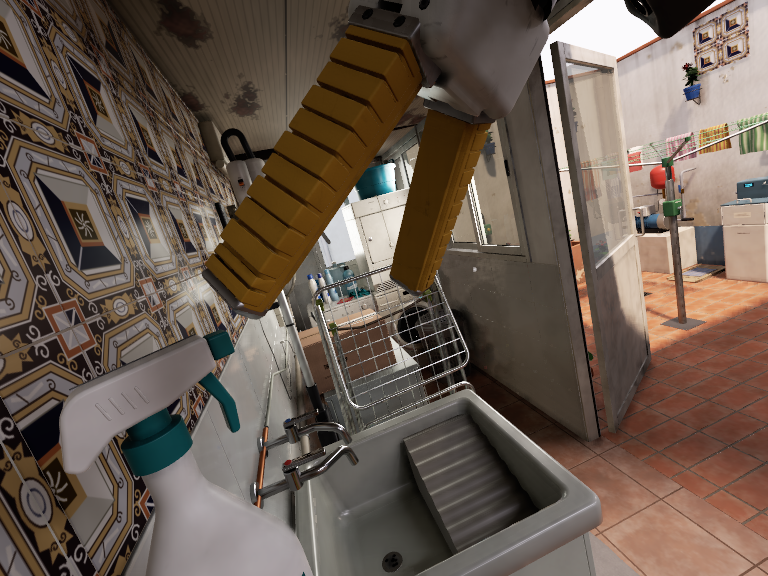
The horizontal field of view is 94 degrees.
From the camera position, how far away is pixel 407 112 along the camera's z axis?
95.79 inches

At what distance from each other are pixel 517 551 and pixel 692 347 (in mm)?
2777

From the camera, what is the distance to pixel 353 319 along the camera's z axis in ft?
6.563

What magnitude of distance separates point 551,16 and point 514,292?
1.408 m

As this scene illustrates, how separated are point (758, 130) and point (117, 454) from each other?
389.9cm

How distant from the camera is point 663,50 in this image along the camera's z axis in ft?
12.548

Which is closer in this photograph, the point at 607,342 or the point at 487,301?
the point at 607,342

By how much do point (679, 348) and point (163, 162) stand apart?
336.7cm

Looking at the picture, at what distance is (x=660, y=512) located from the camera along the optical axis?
154.5cm

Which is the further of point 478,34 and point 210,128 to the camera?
point 210,128

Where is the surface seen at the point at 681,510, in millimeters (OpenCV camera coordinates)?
(1280, 957, 1530)

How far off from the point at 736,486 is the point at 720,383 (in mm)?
869

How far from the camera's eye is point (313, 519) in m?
0.923

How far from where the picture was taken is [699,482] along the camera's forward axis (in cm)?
162.8

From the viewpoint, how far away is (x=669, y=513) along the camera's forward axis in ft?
5.024

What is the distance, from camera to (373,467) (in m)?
1.201

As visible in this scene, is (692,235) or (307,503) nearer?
(307,503)

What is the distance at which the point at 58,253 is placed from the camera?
1.254ft

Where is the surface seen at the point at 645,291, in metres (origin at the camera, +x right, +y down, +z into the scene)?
(2.798, 0.037, 3.805)

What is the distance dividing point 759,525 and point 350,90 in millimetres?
2195

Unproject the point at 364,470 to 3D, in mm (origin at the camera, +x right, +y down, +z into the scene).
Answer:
(-65, 613, 1194)

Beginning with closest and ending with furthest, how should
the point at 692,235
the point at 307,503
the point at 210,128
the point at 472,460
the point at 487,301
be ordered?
the point at 307,503 → the point at 472,460 → the point at 210,128 → the point at 487,301 → the point at 692,235

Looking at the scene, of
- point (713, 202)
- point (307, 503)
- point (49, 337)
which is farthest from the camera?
point (713, 202)
